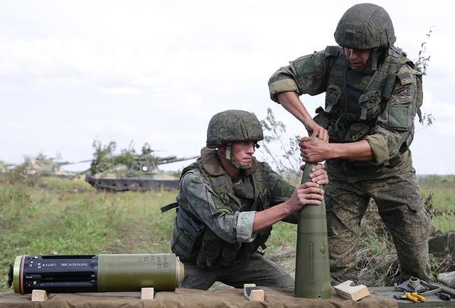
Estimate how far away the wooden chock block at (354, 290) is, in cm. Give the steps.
Edges: (336, 285), (367, 296)
Real size ≈ 19.8 cm
Size in the image = √((367 - 336)² + (296 - 285)²) = 33 px
Focal length ≈ 600 px
Depth = focal length · real size / size in the image = 600 · 19.8 / 33 = 360.0 cm
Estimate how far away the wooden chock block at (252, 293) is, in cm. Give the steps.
Edges: (243, 292), (264, 292)
Real size ≈ 12.2 cm
Size in the image = 264 - 243 = 21 px
Depth = focal length · real size / size in the image = 600 · 12.2 / 21 = 348.6 cm
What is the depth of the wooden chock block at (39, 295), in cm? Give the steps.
Edges: (31, 295), (47, 295)
Real size ≈ 9.3 cm
Size in the image = 47 - 31 = 16 px
Depth = focal length · real size / size in the image = 600 · 9.3 / 16 = 348.8 cm
